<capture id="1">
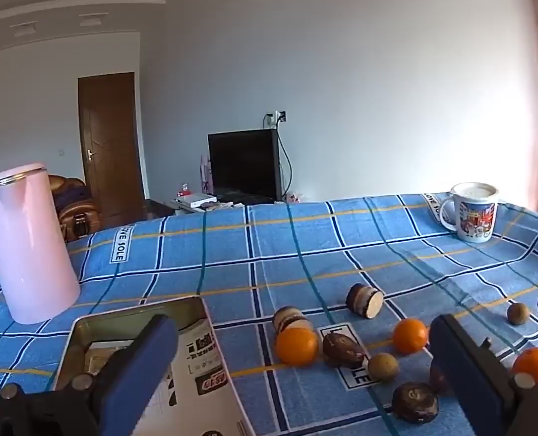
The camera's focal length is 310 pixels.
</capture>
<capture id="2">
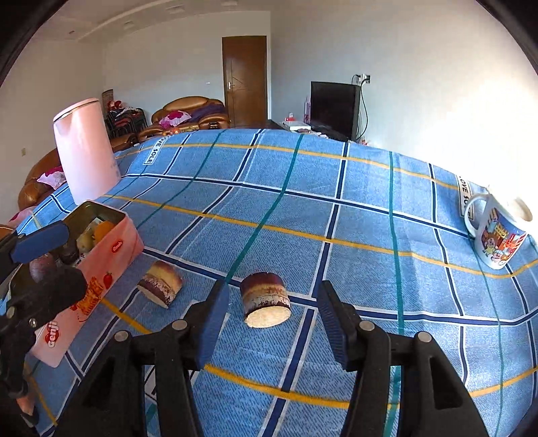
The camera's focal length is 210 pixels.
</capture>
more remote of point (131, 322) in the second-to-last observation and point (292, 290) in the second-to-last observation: Point (292, 290) in the second-to-last observation.
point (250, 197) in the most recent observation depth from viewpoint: 28 centimeters.
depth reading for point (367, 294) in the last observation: 16 centimeters.
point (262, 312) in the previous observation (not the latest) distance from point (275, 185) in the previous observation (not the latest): 149 centimeters.
